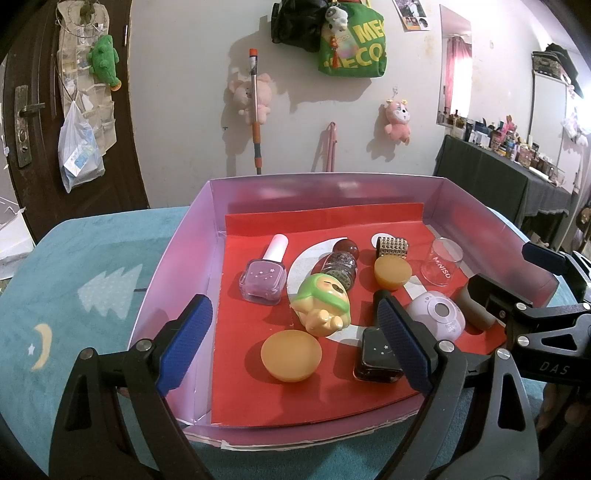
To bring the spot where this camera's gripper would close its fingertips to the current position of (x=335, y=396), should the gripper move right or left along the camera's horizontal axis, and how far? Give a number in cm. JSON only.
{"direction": "right", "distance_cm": 2.7}

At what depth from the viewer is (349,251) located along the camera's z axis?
208 mm

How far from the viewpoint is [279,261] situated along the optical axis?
0.686ft

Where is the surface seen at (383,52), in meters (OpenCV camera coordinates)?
(0.411, -0.831, 0.727)

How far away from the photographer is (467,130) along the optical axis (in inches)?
39.19

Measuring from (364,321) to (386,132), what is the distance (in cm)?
111.5

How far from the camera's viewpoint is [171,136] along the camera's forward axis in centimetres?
98.5

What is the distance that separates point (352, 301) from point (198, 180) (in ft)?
3.861

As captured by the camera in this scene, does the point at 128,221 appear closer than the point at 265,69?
Yes

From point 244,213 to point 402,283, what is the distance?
0.599ft

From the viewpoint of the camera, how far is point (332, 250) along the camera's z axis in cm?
22.1

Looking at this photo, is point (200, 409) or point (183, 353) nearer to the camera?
point (183, 353)

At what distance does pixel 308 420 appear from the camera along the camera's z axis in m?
0.101

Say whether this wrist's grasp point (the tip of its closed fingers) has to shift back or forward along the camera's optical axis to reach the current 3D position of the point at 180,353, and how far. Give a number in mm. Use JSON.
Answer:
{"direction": "back", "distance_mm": 57}

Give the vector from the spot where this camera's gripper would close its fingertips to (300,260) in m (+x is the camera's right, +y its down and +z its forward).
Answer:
(0.007, -0.010, 0.098)

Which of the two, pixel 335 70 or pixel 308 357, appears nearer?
pixel 308 357

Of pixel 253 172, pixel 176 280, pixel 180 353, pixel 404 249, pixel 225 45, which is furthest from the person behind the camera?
pixel 253 172

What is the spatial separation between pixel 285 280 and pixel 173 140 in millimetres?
1149

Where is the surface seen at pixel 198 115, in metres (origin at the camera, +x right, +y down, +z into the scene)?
(-0.469, -0.597, 0.953)

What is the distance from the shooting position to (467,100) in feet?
3.219

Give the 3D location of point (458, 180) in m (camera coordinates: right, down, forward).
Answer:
(0.982, -0.327, 1.067)

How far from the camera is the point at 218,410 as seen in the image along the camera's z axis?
0.104 m

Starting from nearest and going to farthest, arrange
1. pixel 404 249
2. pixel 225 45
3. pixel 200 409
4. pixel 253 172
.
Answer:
1. pixel 200 409
2. pixel 404 249
3. pixel 225 45
4. pixel 253 172

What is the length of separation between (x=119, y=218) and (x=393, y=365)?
420mm

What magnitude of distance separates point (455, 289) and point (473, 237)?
0.284 feet

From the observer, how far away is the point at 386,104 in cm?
101.4

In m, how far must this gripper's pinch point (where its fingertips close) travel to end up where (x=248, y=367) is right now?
0.063
